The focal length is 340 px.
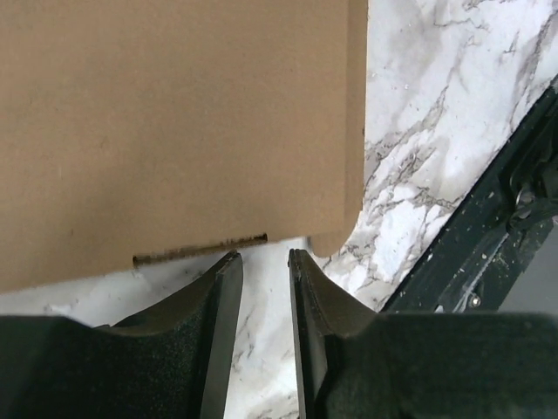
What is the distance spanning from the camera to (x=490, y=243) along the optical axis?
0.949 feet

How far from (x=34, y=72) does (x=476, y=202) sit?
28.6 cm

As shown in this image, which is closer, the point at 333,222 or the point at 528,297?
the point at 333,222

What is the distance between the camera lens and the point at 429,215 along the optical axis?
0.241m

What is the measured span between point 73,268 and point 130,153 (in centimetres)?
3.8

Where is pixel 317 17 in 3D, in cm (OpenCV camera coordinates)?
(1.3, -7.5, 12.9)

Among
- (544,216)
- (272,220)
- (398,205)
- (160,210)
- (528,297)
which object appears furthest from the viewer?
(528,297)

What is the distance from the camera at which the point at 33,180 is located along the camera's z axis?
9.3 cm

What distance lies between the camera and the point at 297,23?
0.125m

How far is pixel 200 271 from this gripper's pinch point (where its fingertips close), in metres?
0.033

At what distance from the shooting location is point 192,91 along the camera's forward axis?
110 millimetres

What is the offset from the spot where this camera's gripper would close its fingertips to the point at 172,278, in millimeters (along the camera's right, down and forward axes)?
(-42, 10, 2)

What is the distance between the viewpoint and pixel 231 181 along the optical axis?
0.402ft

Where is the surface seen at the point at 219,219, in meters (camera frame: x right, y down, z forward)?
(-0.023, 0.002, 0.123)

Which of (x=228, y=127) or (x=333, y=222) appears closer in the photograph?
(x=228, y=127)

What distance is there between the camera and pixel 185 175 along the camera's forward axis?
113mm

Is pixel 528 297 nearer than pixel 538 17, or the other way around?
pixel 538 17

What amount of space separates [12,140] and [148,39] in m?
0.047

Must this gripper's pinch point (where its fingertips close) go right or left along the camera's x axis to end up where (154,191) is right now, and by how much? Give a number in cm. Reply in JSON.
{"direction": "left", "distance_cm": 3.4}

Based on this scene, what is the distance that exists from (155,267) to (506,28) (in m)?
0.294

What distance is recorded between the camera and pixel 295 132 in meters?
0.132

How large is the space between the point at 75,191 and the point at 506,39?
304 mm

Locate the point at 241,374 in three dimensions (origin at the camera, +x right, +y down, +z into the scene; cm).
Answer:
(-2.2, 8.5, 18.0)

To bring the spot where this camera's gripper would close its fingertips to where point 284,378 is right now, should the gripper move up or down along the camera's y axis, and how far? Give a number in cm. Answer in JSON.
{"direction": "down", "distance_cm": 7.6}

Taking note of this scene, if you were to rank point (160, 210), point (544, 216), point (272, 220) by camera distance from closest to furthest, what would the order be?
point (160, 210)
point (272, 220)
point (544, 216)

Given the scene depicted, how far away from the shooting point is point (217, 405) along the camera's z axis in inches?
3.70

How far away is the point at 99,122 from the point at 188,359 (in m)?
0.072
